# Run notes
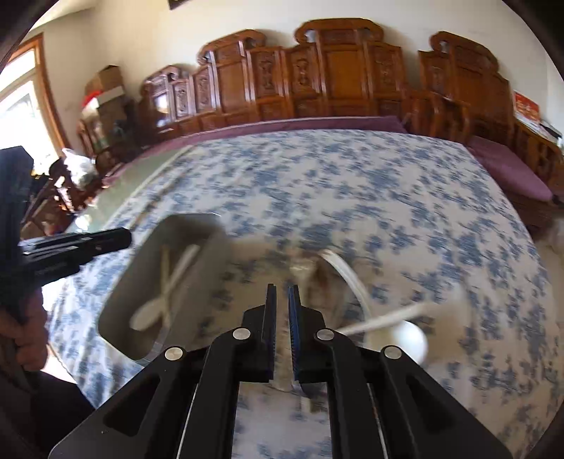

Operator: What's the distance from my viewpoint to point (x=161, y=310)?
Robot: 9.2 inches.
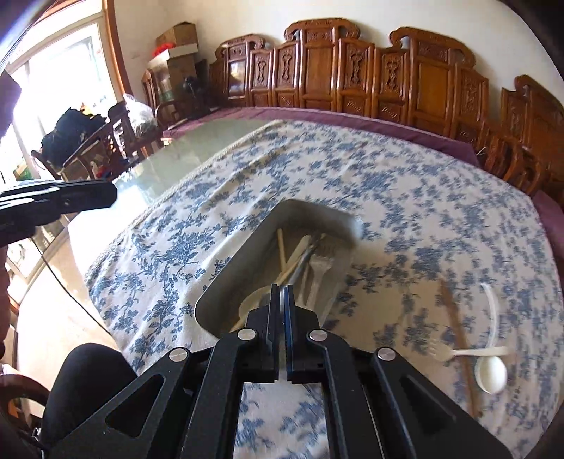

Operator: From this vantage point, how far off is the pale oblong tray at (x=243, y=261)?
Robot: 10.3 inches.
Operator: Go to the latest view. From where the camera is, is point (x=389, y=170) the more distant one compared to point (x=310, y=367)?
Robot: Yes.
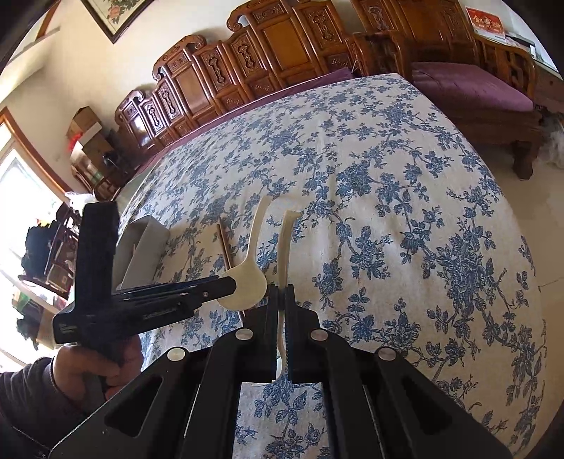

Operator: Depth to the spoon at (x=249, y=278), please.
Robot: 8.9 inches.
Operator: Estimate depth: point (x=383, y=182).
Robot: 9.4 inches.
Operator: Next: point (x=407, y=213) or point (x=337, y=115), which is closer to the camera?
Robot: Point (x=407, y=213).
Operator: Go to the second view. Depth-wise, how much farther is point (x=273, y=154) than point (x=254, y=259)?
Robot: 9.4 inches.
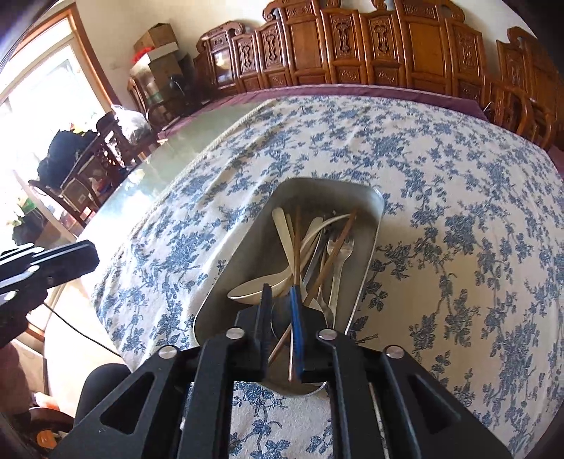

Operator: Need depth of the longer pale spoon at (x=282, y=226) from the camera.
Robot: 9.2 inches.
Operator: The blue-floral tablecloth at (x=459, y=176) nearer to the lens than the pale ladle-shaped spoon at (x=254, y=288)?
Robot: No.
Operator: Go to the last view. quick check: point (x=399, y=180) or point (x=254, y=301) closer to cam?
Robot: Point (x=254, y=301).
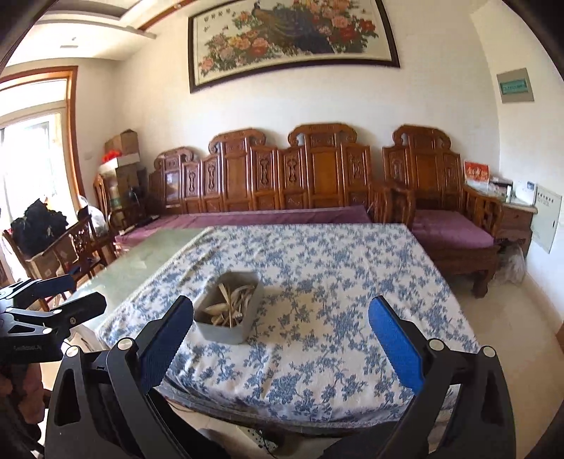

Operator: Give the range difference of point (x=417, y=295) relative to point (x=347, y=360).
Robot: 4.8 inches.
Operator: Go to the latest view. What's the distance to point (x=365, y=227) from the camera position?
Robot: 35.8 inches.
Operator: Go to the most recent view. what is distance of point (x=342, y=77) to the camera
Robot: 50.1 inches.
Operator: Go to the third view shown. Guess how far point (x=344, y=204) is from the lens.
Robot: 9.6 inches.
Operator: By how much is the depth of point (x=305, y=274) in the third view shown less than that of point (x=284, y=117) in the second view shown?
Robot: 36.1 inches.
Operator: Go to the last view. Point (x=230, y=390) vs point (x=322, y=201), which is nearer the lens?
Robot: Point (x=230, y=390).
